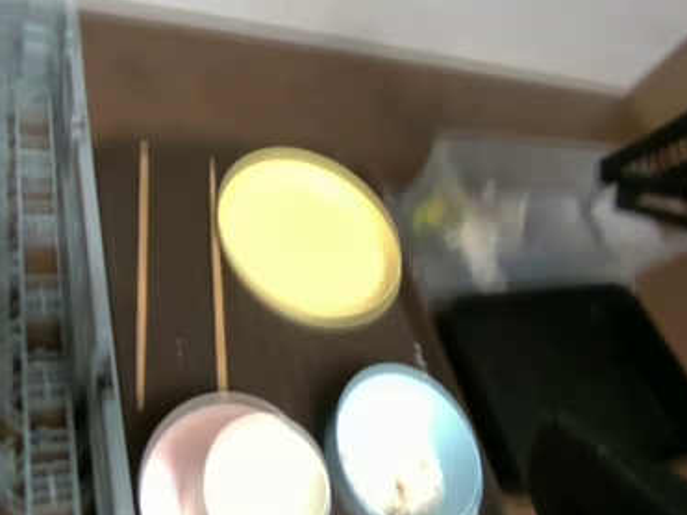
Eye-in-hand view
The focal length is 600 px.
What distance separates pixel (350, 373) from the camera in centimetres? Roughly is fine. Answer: 52 centimetres
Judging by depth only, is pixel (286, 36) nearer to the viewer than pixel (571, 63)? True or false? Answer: true
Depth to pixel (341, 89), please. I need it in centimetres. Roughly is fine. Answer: 75 centimetres
